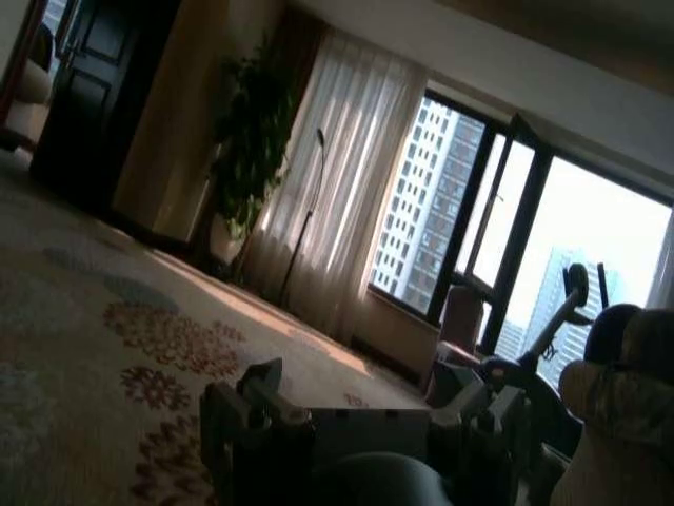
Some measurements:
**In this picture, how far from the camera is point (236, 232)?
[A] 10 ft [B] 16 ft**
A

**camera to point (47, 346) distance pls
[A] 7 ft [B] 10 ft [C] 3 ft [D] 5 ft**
C

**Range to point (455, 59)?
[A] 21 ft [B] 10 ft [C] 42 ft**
B

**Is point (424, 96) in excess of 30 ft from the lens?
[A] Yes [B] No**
B

